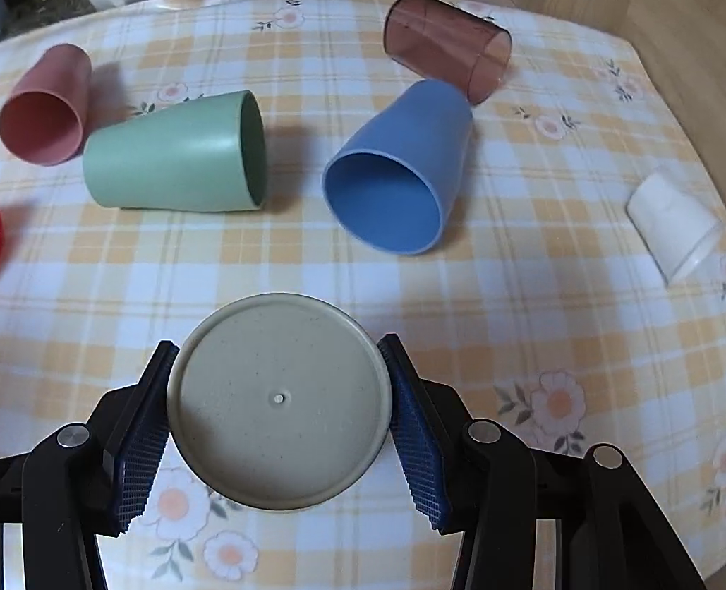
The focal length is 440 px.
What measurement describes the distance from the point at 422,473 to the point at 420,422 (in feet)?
0.035

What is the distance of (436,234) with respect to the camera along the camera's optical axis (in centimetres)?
22.9

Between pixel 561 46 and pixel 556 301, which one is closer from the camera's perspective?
pixel 556 301

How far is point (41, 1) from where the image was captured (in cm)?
44.1

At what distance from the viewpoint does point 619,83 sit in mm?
382

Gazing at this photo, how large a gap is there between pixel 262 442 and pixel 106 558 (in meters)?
0.165

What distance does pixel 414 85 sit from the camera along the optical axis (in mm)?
260

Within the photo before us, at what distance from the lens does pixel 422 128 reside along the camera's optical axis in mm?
220

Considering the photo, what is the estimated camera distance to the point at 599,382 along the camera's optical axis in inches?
9.32

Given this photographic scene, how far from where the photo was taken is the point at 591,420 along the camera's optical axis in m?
0.227

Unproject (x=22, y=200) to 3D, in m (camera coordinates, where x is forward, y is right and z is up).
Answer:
(0.250, -0.255, 0.067)

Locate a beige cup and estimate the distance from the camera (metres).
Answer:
(280, 402), 0.097 metres

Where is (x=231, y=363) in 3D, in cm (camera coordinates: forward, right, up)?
(9.9, -3.0, -1.7)

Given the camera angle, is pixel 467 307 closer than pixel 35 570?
No

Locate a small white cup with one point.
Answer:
(672, 222)

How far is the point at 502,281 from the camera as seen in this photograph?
26.0 centimetres

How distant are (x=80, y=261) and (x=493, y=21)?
18.33 inches

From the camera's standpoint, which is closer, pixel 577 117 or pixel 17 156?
pixel 17 156
